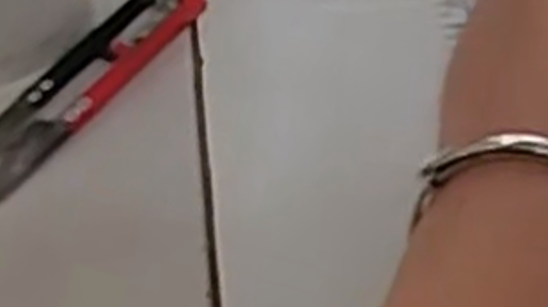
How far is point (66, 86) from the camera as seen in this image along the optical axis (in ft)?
1.163

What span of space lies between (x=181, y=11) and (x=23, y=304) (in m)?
0.105

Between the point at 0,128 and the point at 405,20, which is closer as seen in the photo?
the point at 0,128

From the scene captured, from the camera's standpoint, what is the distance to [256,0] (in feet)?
1.267

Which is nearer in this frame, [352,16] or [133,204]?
[133,204]

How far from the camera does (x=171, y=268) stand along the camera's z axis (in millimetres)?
322

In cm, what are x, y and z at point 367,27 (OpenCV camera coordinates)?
(2.8, -3.8, 38.2)

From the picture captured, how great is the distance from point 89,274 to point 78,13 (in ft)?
0.274

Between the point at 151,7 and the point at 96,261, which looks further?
the point at 151,7

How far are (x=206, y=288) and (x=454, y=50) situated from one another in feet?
0.345

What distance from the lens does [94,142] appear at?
13.59 inches

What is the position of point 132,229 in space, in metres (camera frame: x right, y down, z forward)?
(-0.037, 0.020, 0.329)

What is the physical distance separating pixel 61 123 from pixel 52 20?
3.2 cm

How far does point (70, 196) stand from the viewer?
1.101 ft

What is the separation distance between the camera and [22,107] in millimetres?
351

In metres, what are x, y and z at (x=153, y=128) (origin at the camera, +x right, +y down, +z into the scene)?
(-0.033, -0.007, 0.348)

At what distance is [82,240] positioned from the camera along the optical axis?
12.90 inches

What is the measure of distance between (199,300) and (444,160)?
74 mm

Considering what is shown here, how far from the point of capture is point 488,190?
0.266 metres

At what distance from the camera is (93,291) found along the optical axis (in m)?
0.319
